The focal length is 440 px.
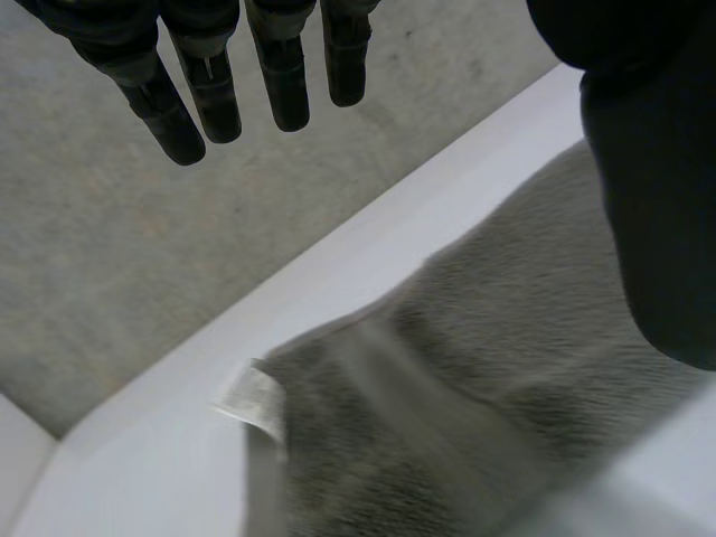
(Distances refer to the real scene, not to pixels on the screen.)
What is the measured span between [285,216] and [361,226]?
0.365 ft

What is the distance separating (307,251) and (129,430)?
30.8 centimetres

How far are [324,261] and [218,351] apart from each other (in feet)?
0.545

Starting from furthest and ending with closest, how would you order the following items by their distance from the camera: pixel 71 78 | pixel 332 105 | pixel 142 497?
pixel 332 105, pixel 71 78, pixel 142 497

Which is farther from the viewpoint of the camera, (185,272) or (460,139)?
(460,139)

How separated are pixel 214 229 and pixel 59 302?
204mm

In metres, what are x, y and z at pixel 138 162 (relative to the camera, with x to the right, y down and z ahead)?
(-0.272, -0.135, 0.536)

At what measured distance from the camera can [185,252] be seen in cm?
57.4

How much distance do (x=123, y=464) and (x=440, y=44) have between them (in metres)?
0.668

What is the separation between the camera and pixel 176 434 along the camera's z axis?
1.364 ft

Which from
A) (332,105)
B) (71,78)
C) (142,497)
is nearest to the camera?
(142,497)

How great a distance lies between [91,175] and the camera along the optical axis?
0.522m

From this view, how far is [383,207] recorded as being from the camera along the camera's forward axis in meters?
0.599

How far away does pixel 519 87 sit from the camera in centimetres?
70.4

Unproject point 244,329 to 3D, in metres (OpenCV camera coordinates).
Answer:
(-0.135, 0.068, 0.518)

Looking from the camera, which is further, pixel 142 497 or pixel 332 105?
pixel 332 105

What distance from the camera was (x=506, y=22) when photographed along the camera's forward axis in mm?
677

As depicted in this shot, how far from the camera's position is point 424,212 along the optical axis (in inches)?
19.73

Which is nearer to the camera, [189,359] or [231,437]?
[231,437]

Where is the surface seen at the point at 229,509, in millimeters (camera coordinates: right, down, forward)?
(-87, 161, 295)

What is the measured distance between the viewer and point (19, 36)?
1.559 feet

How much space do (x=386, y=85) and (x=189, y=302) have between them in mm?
410

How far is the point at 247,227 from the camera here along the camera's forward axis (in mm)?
596
